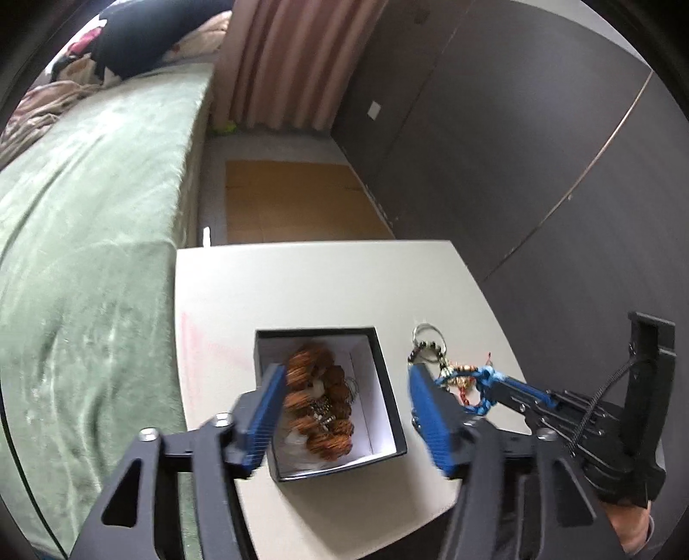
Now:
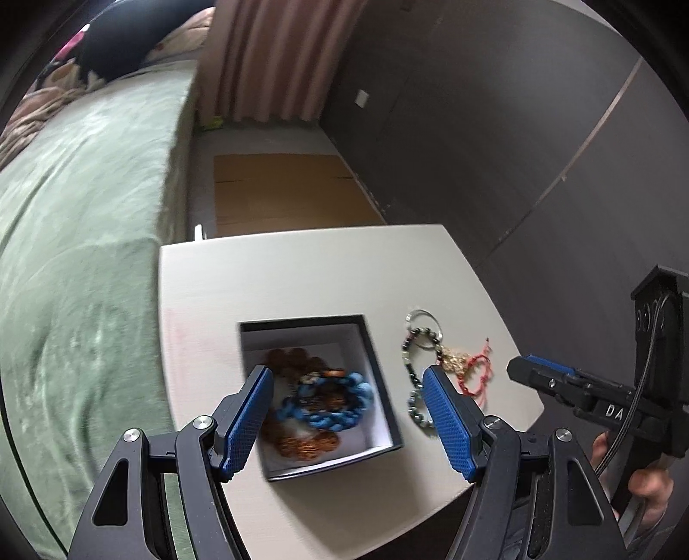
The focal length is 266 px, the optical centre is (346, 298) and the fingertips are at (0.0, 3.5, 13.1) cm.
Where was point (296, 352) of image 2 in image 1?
[309, 359]
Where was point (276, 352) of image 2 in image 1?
[290, 358]
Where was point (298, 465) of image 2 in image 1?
[305, 468]
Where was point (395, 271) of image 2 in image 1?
[403, 285]
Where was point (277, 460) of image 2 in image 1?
[285, 462]
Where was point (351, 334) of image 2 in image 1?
[361, 345]
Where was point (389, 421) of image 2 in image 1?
[393, 429]
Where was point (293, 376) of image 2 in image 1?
[305, 383]
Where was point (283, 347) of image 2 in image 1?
[297, 355]
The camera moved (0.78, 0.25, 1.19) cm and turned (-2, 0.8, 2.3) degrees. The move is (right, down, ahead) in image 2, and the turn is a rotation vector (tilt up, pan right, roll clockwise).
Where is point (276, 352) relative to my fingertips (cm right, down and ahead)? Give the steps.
Match in image 1: (290, 358)
Lens distortion: small
Without the rotation = (290, 358) rotated by (2, -0.8, -2.3) degrees = (289, 351)
Shift in x = 289 − 276 = 13 px
Pixels from centre = 289 − 346 = -57 px
Depth = (focal length × move right − pixels from centre × move ahead) / shift = (266 × 0.78 − (-57) × 1.19) / 13 = (207.48 − (-67.83)) / 13 = 275.31 / 13 = 21.2 cm
Right of the camera ≈ -5.8 cm
Down from the camera ≈ 4.4 cm
Offset = (right, down, depth) − fingertips = (-5.8, 4.4, 21.2) − (0.0, 3.5, 13.1) = (-5.8, 0.9, 8.1) cm
Between the fingers? no
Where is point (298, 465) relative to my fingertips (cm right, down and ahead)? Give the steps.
Match in image 1: (305, 468)
Lens distortion: too large to triangulate
Depth by eye ≈ 17.9 cm
Right of the camera ≈ -3.8 cm
Down from the camera ≈ 13.3 cm
Offset = (right, down, depth) − fingertips = (-3.8, 13.3, 17.9) − (0.0, 3.5, 13.1) = (-3.8, 9.8, 4.8) cm
Between the fingers? no
